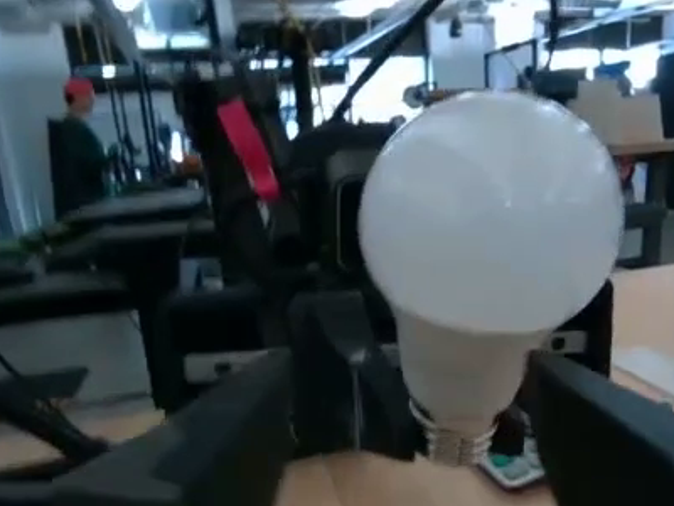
> Operator question: is the globe at (x=492, y=220) to the gripper's left in this view? Return a boolean.
False
> Using the camera on my hand, how far up or down is the globe at (x=492, y=220) from where I point?
2.6 centimeters up
> Along the gripper's axis, how far is the globe at (x=492, y=220) ahead of the jaws?
1.4 centimeters
